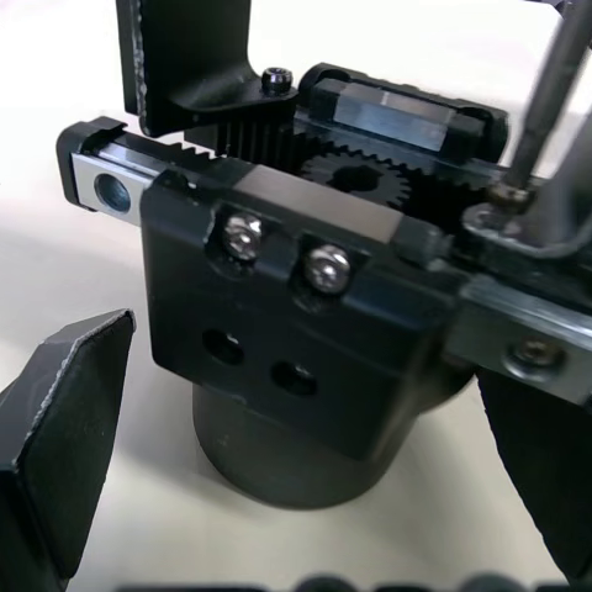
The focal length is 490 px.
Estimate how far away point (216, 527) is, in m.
0.09
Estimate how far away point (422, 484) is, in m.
0.10
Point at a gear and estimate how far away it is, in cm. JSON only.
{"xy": [358, 175], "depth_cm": 7.5}
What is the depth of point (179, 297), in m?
0.06
